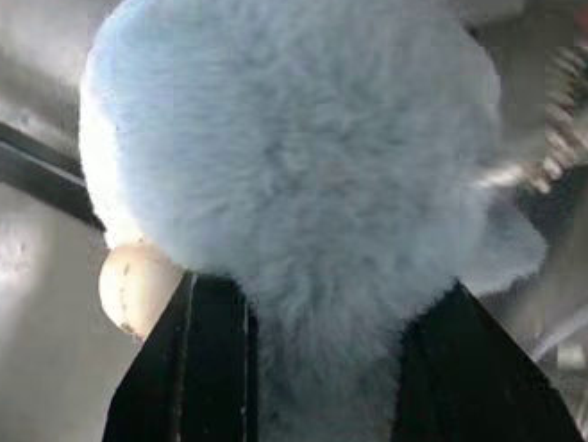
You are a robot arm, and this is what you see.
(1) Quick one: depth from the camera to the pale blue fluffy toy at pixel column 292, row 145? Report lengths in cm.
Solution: The camera is 7.6 centimeters from the pale blue fluffy toy at pixel column 292, row 145.
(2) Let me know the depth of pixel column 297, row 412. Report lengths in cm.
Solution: Roughly 8.0 centimeters.
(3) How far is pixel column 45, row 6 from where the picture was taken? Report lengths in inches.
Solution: It's roughly 30.0 inches from the lens.
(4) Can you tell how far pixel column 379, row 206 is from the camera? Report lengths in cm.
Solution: About 7.7 centimeters.
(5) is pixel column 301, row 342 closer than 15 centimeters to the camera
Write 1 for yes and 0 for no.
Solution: 1
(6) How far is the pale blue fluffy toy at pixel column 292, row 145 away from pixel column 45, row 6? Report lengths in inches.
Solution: About 30.6 inches, straight-line.
